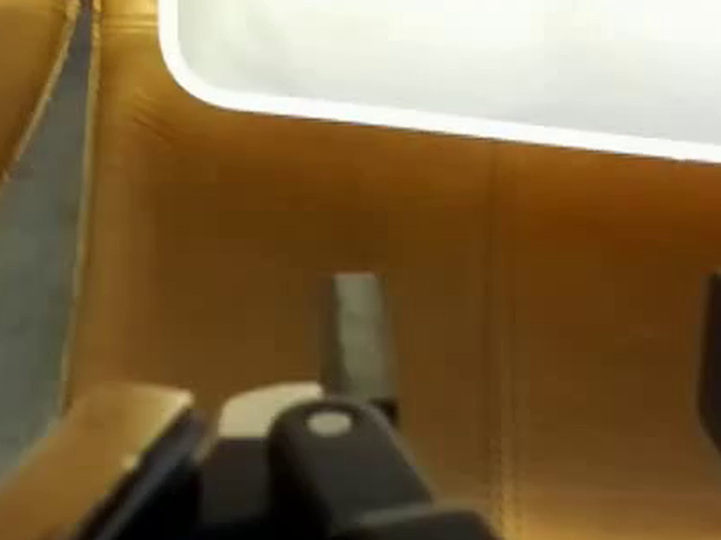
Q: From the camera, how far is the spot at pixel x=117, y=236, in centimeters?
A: 56 cm
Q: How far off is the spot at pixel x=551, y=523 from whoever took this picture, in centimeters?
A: 49 cm
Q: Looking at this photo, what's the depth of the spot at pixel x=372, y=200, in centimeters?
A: 58 cm
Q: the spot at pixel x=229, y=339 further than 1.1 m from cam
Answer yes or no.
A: no
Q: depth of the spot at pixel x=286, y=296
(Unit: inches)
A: 21 in
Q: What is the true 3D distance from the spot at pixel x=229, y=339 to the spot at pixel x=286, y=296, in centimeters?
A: 3 cm
